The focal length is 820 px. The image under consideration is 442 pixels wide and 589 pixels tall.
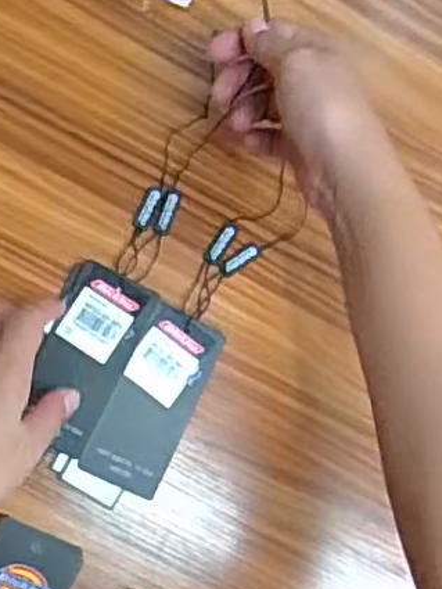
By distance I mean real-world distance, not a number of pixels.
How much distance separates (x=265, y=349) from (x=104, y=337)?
0.100m

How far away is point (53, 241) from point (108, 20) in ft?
0.468

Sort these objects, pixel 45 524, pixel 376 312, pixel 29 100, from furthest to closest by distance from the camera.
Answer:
pixel 29 100, pixel 45 524, pixel 376 312

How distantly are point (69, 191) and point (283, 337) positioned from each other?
0.157 m

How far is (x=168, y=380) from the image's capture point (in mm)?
482

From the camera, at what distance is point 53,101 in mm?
507

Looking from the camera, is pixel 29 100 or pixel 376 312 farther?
pixel 29 100

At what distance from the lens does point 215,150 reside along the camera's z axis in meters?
0.521

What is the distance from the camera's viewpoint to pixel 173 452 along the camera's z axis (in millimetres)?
480

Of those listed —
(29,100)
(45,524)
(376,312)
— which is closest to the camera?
(376,312)

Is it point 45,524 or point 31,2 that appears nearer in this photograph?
point 45,524

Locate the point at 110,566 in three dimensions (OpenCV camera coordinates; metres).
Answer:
(-0.064, 0.158, 0.462)

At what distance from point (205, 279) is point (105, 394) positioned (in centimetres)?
9.5

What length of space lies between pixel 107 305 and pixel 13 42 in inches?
6.68

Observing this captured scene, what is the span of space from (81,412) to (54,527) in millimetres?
68

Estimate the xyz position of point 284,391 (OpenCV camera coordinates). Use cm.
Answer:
(4.0, 6.1, 51.1)

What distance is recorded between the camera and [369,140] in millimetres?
401

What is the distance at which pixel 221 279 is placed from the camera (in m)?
0.510

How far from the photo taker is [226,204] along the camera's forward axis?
1.702 ft

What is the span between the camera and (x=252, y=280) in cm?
51.3

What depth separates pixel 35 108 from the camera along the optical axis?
503mm

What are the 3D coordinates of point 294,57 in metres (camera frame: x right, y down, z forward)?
(0.035, -0.115, 0.427)

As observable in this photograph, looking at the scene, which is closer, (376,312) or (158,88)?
(376,312)
